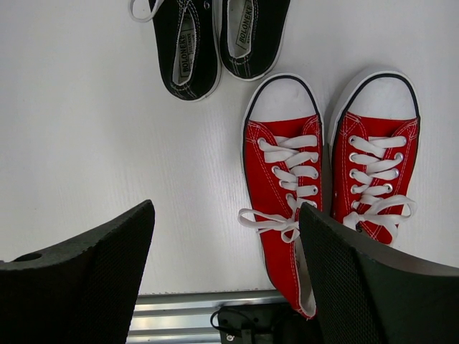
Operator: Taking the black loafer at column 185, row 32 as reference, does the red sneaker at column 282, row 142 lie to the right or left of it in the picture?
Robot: Right.
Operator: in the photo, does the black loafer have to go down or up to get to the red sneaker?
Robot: Down.
